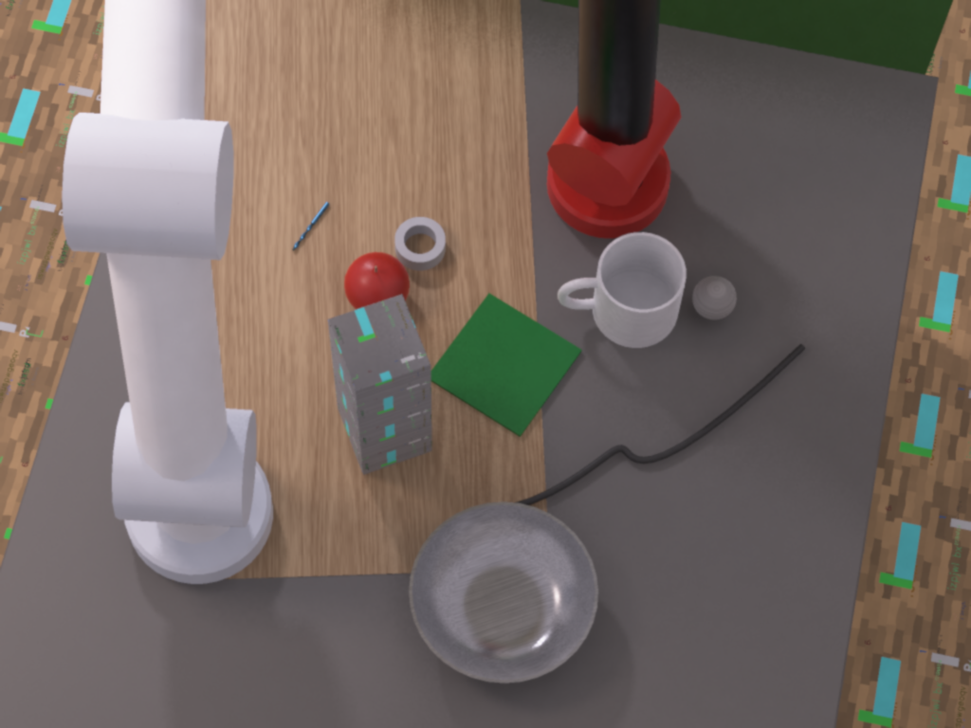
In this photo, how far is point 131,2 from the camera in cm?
179.4

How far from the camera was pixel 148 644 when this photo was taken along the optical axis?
2.113m

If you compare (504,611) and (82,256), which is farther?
(82,256)

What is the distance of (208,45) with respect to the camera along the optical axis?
2.367 meters

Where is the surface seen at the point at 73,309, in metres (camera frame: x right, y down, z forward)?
(-0.571, -0.076, 3.188)

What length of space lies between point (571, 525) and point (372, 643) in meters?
0.218

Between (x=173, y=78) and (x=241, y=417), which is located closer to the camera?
(x=173, y=78)

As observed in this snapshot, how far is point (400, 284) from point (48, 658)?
481mm

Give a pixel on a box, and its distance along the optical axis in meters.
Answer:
(382,383), 2.000 meters

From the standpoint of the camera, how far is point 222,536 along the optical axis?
211.9 centimetres

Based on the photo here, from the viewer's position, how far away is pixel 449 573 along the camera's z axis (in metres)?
2.134

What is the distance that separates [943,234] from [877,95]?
0.938m

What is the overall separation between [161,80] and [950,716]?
1636 millimetres

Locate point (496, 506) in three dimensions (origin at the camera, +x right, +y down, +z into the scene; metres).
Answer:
(0.010, 0.132, 2.129)

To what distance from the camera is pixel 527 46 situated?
2373mm

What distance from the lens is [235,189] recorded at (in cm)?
230.1

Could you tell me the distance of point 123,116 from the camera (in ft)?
5.696

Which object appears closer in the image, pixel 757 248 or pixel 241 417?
pixel 241 417

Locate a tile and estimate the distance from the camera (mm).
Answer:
(504,364), 2225 mm
